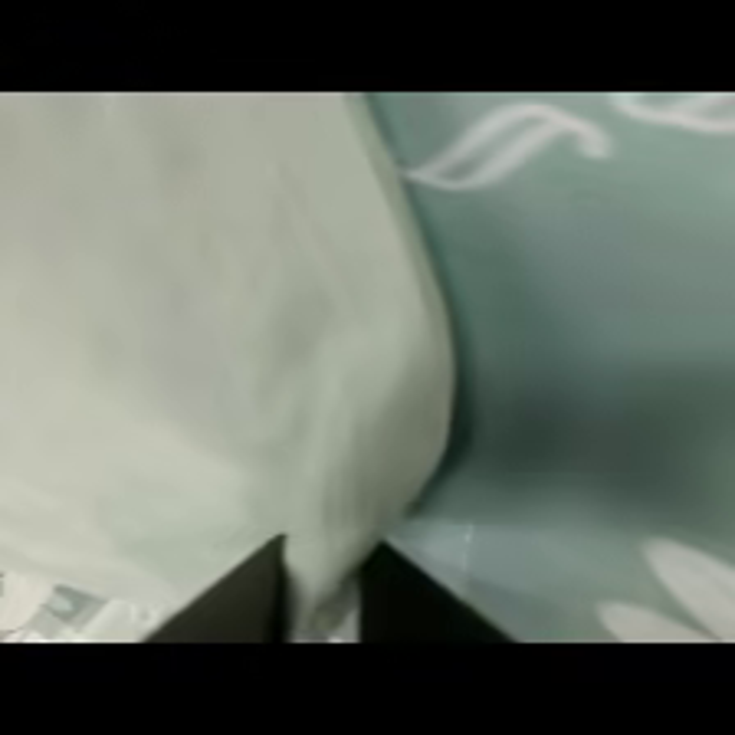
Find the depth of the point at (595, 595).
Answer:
~16.6 centimeters
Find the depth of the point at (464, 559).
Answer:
~17.7 centimeters
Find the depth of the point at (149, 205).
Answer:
~15.6 centimeters
